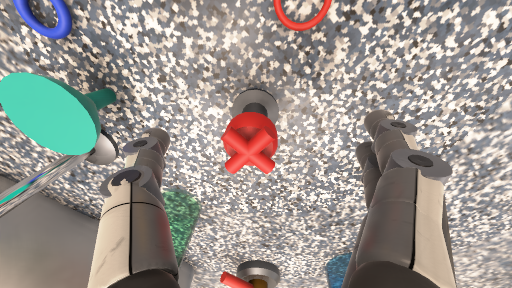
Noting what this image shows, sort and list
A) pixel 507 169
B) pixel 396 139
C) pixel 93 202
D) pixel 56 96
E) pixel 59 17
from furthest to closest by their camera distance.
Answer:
pixel 93 202 > pixel 507 169 > pixel 59 17 > pixel 56 96 > pixel 396 139

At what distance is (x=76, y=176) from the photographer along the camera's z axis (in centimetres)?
27.4

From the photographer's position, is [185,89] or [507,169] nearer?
[185,89]

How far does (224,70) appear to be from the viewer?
0.18m

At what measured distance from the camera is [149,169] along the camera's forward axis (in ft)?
0.28

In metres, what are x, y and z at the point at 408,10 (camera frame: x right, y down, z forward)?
(0.126, -0.110, 0.152)

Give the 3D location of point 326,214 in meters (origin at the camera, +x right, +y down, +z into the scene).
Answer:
(0.110, 0.110, 0.286)

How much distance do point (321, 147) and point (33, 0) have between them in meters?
0.31

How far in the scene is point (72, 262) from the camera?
271 millimetres

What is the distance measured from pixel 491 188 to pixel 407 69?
22.2 cm

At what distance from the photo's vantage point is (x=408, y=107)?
19.3 cm

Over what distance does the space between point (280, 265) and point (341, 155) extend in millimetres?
281

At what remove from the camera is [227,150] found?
0.14 m

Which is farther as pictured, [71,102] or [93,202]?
[93,202]

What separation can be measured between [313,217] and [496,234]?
0.29 metres

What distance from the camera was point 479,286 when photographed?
1.224 feet

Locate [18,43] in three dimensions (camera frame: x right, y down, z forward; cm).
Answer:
(-23.5, -10.0, 18.2)

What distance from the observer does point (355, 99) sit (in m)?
0.19

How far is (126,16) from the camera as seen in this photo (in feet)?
0.54

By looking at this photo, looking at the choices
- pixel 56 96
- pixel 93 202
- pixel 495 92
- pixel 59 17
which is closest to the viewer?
pixel 56 96

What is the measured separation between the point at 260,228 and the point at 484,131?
0.31 meters

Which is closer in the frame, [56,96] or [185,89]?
[56,96]

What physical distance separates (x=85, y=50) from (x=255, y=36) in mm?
169
